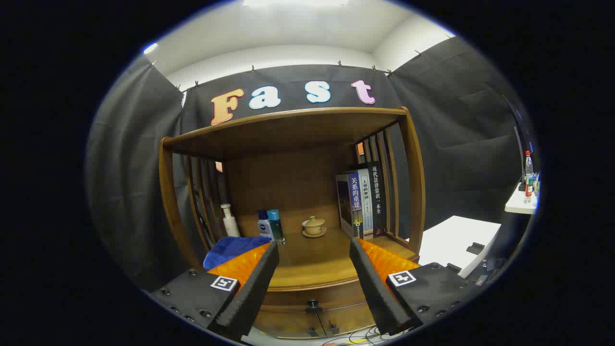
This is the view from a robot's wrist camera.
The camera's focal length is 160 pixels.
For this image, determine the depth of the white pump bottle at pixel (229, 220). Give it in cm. Approx. 49.6 centimeters
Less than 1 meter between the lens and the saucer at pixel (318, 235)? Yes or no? Yes
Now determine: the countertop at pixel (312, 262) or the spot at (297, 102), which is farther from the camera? The spot at (297, 102)
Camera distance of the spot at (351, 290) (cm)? Approx. 26.6 centimeters
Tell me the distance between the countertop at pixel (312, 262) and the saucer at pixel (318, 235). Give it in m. Approx. 0.169 meters
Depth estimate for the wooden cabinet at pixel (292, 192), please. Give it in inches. Approx. 25.0 inches
